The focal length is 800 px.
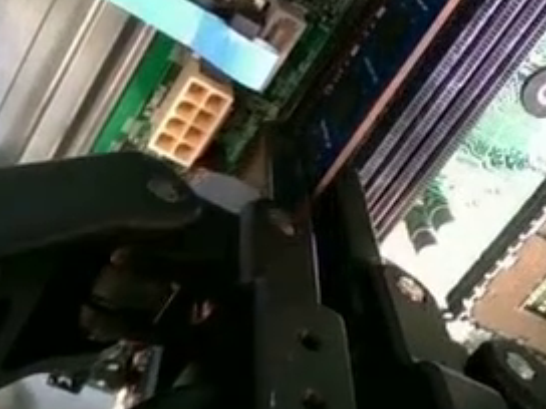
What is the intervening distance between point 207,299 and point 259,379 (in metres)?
0.031

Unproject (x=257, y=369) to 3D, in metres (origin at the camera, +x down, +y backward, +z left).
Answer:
(0.016, -0.077, 0.001)

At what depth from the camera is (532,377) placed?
106 mm

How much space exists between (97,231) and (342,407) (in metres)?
0.035

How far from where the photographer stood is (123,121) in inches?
6.68

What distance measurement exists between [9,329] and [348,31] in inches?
3.64

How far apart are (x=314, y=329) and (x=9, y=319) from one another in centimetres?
3.4

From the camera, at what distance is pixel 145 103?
16.6 cm

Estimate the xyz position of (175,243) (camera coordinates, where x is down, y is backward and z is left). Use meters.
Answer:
(0.005, -0.105, 0.013)

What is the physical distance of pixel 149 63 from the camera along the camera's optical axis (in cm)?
16.2

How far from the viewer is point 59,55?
16.8 centimetres

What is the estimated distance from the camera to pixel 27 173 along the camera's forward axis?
0.304 feet

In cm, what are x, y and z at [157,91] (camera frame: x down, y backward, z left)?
(-2.4, -16.4, 2.4)

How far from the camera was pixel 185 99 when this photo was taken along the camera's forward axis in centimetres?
15.0

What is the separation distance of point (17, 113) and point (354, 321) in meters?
0.102

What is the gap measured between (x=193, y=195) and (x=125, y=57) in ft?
0.211

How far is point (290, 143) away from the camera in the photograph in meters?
0.150

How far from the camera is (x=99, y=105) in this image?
6.71 inches
